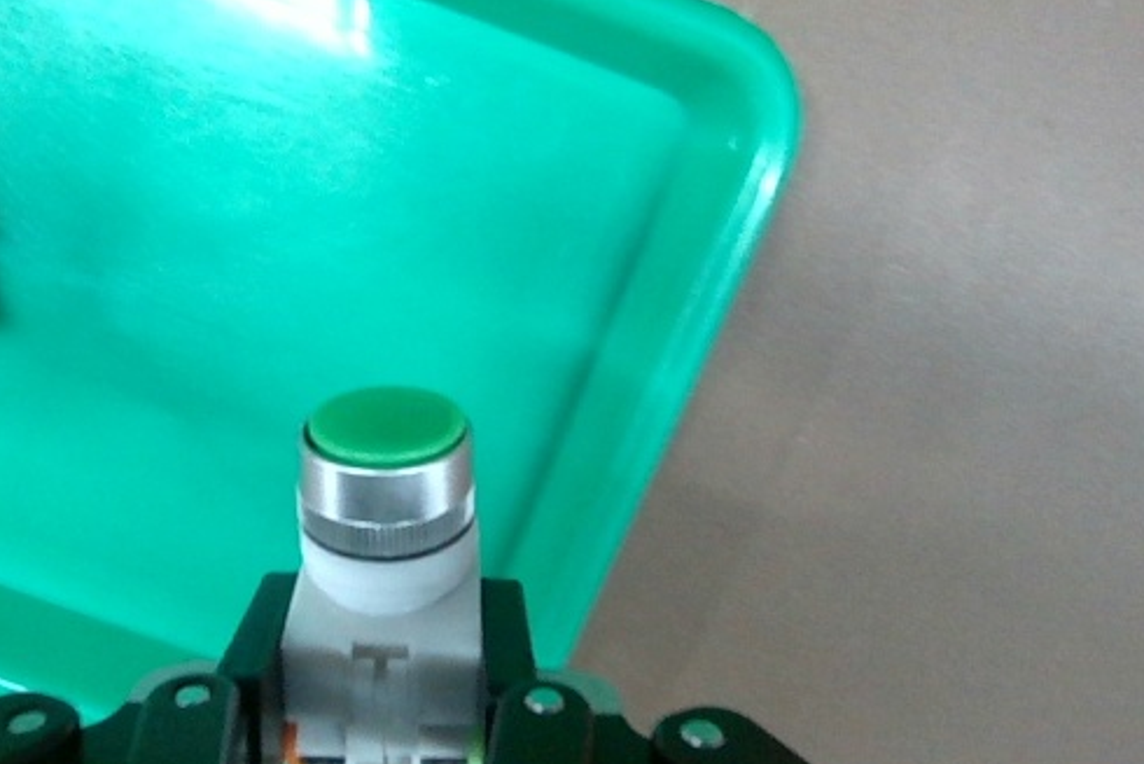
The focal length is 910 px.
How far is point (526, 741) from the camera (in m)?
0.11
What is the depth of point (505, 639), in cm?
13.8
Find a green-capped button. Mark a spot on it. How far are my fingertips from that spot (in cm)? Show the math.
Where the fingertips would meet: pixel (389, 665), depth ≈ 16.4 cm
Green-capped button: pixel (374, 428), depth ≈ 13.8 cm
Forward = object depth - fingertip depth = 13.8 - 16.4 = -2.6 cm
Right of the fingertips ≈ -0.1 cm
Down from the fingertips ≈ -4.6 cm
Straight-line distance = √(forward² + right² + down²) = √((-2.6)² + (-0.1)² + (-4.6)²) = 5.3 cm
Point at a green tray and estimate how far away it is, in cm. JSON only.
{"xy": [295, 132], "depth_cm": 24.8}
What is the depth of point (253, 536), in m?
0.28
